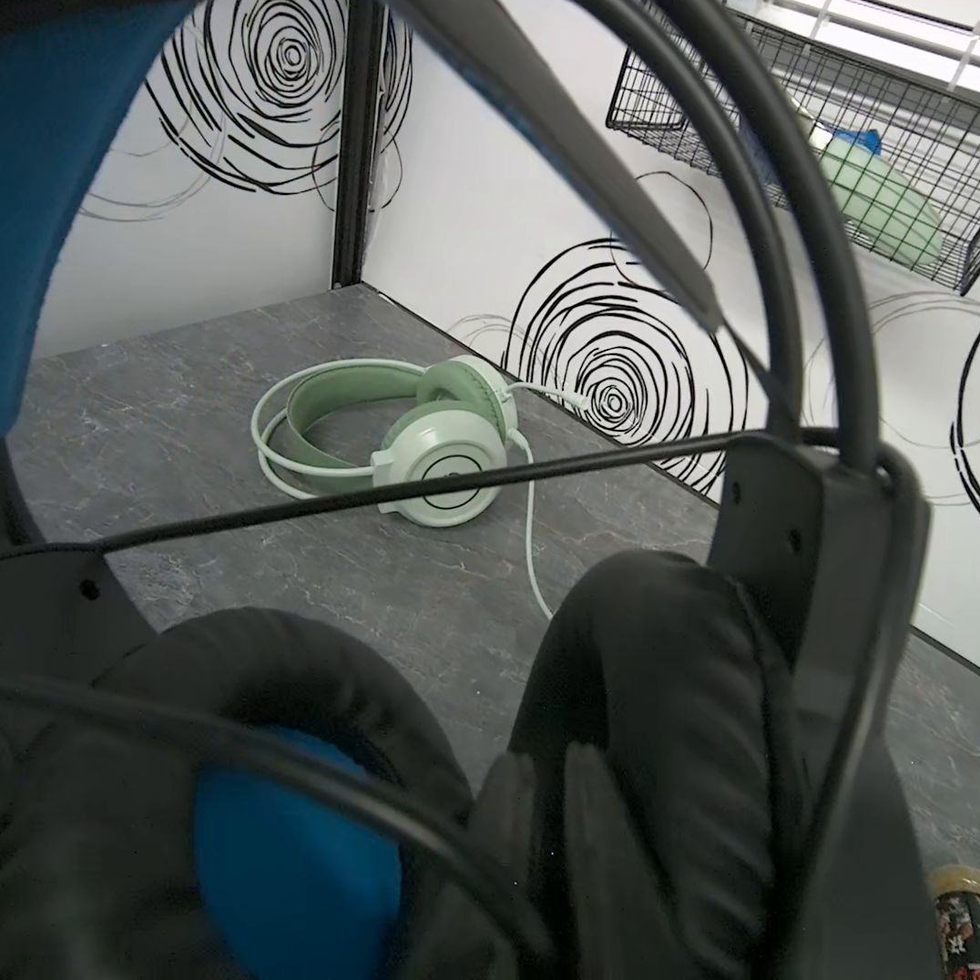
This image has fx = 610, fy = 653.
<question>Does the TCP fall short of the mint-green headphones seen at x=442, y=454 after 60 cm along its heading?</question>
<answer>Nope</answer>
<question>Estimate the left/right move needed to align the gripper with the mint-green headphones seen at x=442, y=454. [cm] Roughly is fine.</question>
<answer>Left 8 cm</answer>
